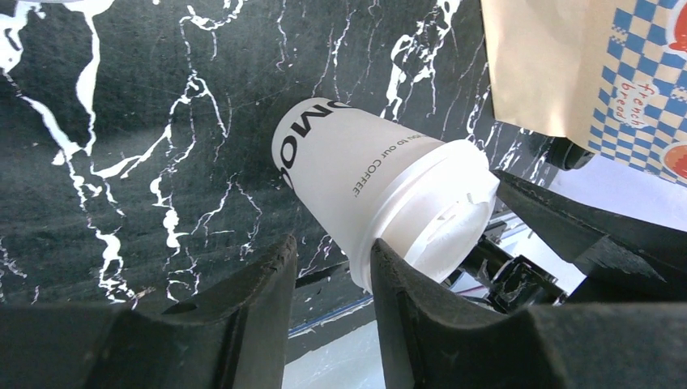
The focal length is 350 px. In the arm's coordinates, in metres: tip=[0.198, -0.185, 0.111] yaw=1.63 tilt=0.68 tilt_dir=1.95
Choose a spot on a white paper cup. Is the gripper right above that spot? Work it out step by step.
White paper cup: at (394, 185)
Going straight down, the gripper lands at: (233, 145)
Offset right in the image ≈ 0.026 m
Offset up in the image ≈ 0.020 m, after correcting for the viewing angle (in raw pixels, the point is below the landing spot)
Image right, in the arm's axes = (cos(yaw), sin(yaw)) = (cos(1.63), sin(1.63)) = (-0.059, 0.998)
Image up, in the arm's axes = (-sin(yaw), cos(yaw)) = (-0.998, -0.059)
Move = offset right × image right + offset up × image up = 0.026 × (-0.059, 0.998) + 0.020 × (-0.998, -0.059) = (-0.021, 0.025) m
Goal = tip + move = (0.198, -0.185) + (-0.021, 0.025) = (0.177, -0.160) m
Length of the move = √((-0.021)² + 0.025²) = 0.033 m
Lined up (within 0.02 m)? 0.033 ≥ 0.02, so no
